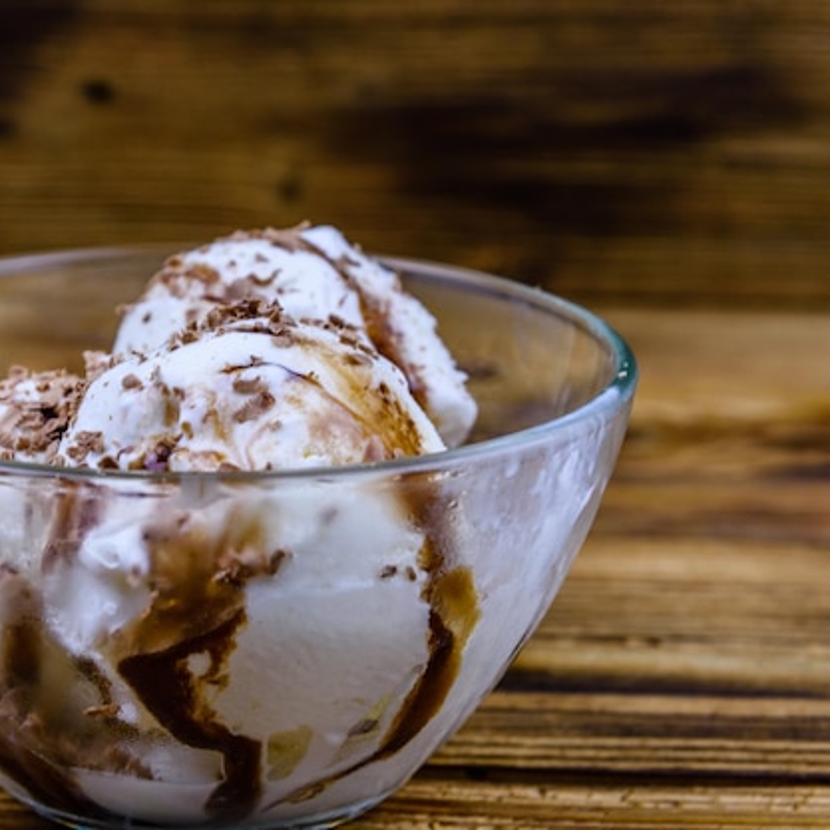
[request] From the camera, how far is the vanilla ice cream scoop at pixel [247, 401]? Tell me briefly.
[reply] Looks like 33.2 cm.
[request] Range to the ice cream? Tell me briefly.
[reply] 30.6 cm from the camera.
